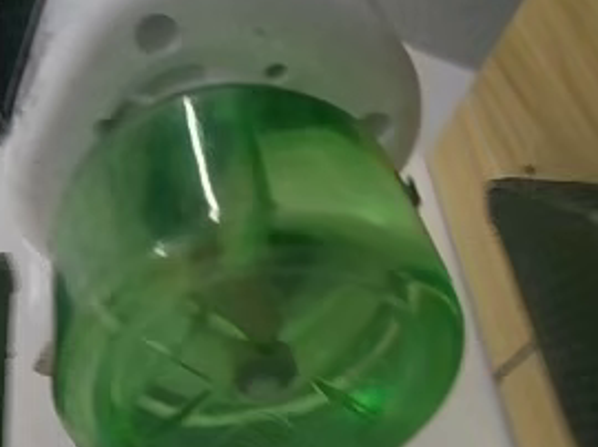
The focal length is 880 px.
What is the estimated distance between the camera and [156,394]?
3.93 inches

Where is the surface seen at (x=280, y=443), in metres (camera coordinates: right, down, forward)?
(-0.003, 0.027, 0.109)

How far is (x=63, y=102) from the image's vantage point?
107 millimetres

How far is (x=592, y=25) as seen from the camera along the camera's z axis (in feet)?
1.67

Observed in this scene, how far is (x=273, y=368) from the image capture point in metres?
0.10

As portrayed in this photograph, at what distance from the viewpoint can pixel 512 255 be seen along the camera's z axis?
10.6 centimetres

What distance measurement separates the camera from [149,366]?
0.319ft

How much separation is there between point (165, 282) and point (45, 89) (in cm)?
3.5

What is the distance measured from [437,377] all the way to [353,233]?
24 mm

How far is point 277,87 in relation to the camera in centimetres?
10.9

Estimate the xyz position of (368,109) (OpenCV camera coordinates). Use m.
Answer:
(0.009, -0.015, 0.117)

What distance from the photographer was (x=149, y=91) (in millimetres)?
106

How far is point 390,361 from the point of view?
10.5cm

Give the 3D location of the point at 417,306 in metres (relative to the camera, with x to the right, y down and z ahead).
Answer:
(0.013, 0.009, 0.099)
